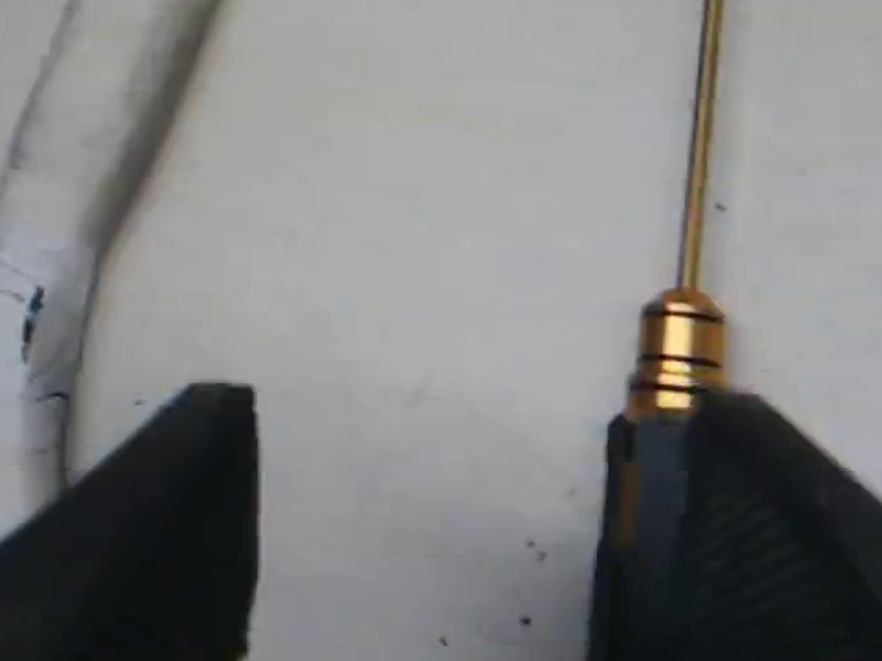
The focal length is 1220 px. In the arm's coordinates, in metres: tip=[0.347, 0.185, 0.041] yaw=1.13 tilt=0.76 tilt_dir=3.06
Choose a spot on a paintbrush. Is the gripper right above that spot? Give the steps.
Paintbrush: at (102, 92)
Spot straight below the gripper: (600, 528)
Error right in the picture ~ -0.089 m
Error up in the picture ~ 0.076 m
Picture right, in the arm's axes = (cos(yaw), sin(yaw)) = (cos(1.13), sin(1.13)) = (0.427, 0.904)
Picture up, in the arm's axes = (-sin(yaw), cos(yaw)) = (-0.904, 0.427)
Move = error right * picture right + error up * picture up = -0.089 * (0.427, 0.904) + 0.076 * (-0.904, 0.427) = (-0.107, -0.048) m
Goal = tip + move = (0.347, 0.185) + (-0.107, -0.048) = (0.240, 0.137) m
Distance to move = sqrt((-0.107)**2 + (-0.048)**2) = 0.117 m
Lined up (within 0.02 m)? 0.117 >= 0.02, so no
